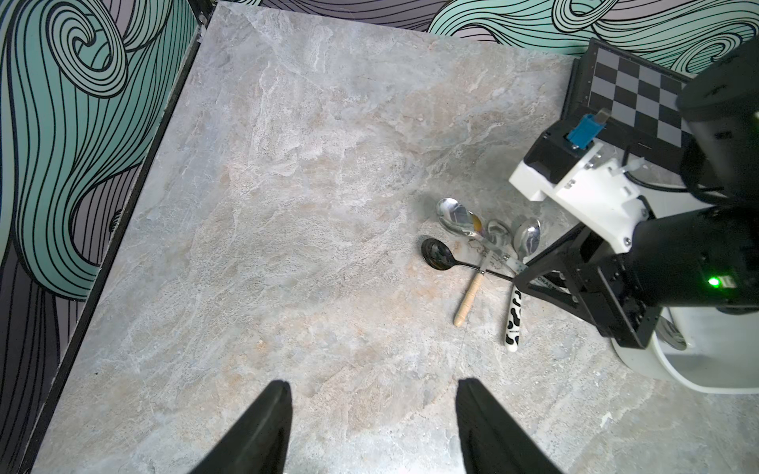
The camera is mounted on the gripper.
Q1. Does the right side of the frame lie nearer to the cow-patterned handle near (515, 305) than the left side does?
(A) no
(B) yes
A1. B

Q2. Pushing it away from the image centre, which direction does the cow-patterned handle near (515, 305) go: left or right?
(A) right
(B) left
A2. A

